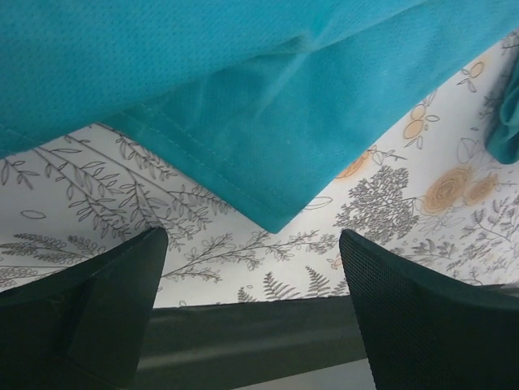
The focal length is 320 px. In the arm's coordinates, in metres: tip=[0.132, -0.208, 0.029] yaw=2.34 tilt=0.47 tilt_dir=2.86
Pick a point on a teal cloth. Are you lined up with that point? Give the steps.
Teal cloth: at (260, 97)
Where the gripper would land: (236, 214)
Gap right in the picture ≈ 0.009 m
Gap up in the picture ≈ 0.061 m
Picture right, in the arm's axes = (cos(yaw), sin(yaw)) = (cos(2.34), sin(2.34)) = (-0.696, 0.718)
Picture up, in the arm's axes = (-sin(yaw), cos(yaw)) = (-0.718, -0.696)
Move = gap right × picture right + gap up × picture up = 0.009 × (-0.696, 0.718) + 0.061 × (-0.718, -0.696) = (-0.050, -0.036) m
New position = tip + move = (0.132, -0.208) + (-0.050, -0.036) = (0.082, -0.244) m
Distance to move = √((-0.050)² + (-0.036)²) = 0.062 m
Lined up (within 0.02 m)? 0.062 ≥ 0.02, so no
